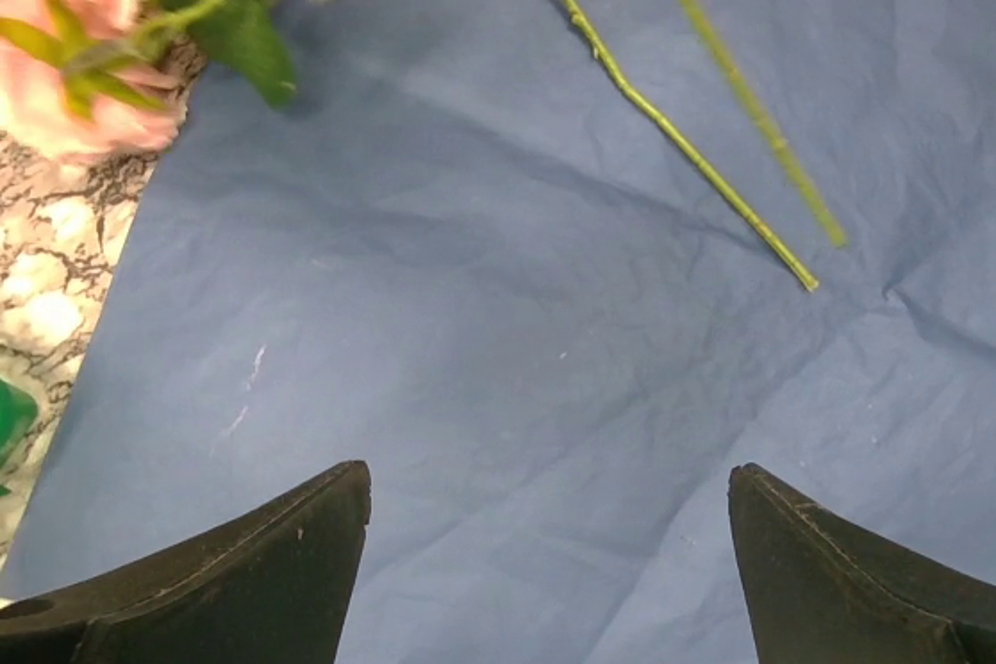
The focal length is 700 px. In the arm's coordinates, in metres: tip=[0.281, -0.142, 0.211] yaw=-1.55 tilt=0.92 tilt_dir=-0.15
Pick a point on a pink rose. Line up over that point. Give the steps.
Pink rose: at (33, 115)
Spot straight below the gripper: (477, 441)
Offset right in the picture ~ -0.176 m
Offset up in the picture ~ 0.132 m
Picture right, in the arm's axes = (cos(yaw), sin(yaw)) = (cos(-1.55), sin(-1.55)) = (0.021, -1.000)
Picture up, in the arm's axes = (-sin(yaw), cos(yaw)) = (1.000, 0.021)
Move = offset right * picture right + offset up * picture up = -0.176 * (0.021, -1.000) + 0.132 * (1.000, 0.021) = (0.128, 0.179) m
Target = tip + move = (0.281, -0.142) + (0.128, 0.179) = (0.409, 0.037) m
Distance to move = sqrt(0.128**2 + 0.179**2) = 0.220 m
Already lined up (within 0.02 m)? 0.220 >= 0.02, so no
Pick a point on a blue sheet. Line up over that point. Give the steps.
Blue sheet: at (450, 273)
Spot straight below the gripper: (477, 441)
Offset right in the picture ~ -0.013 m
Offset up in the picture ~ 0.080 m
Picture right, in the arm's axes = (cos(yaw), sin(yaw)) = (cos(-1.55), sin(-1.55)) = (0.021, -1.000)
Picture up, in the arm's axes = (-sin(yaw), cos(yaw)) = (1.000, 0.021)
Move = offset right * picture right + offset up * picture up = -0.013 * (0.021, -1.000) + 0.080 * (1.000, 0.021) = (0.080, 0.015) m
Target = tip + move = (0.281, -0.142) + (0.080, 0.015) = (0.361, -0.127) m
Distance to move = sqrt(0.080**2 + 0.015**2) = 0.081 m
Already lined up (within 0.02 m)? 0.081 >= 0.02, so no
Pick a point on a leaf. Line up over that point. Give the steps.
Leaf: at (236, 34)
Spot straight below the gripper: (477, 441)
Offset right in the picture ~ -0.098 m
Offset up in the picture ~ 0.162 m
Picture right, in the arm's axes = (cos(yaw), sin(yaw)) = (cos(-1.55), sin(-1.55)) = (0.021, -1.000)
Picture up, in the arm's axes = (-sin(yaw), cos(yaw)) = (1.000, 0.021)
Move = offset right * picture right + offset up * picture up = -0.098 * (0.021, -1.000) + 0.162 * (1.000, 0.021) = (0.160, 0.101) m
Target = tip + move = (0.281, -0.142) + (0.160, 0.101) = (0.441, -0.041) m
Distance to move = sqrt(0.160**2 + 0.101**2) = 0.189 m
Already lined up (within 0.02 m)? 0.189 >= 0.02, so no
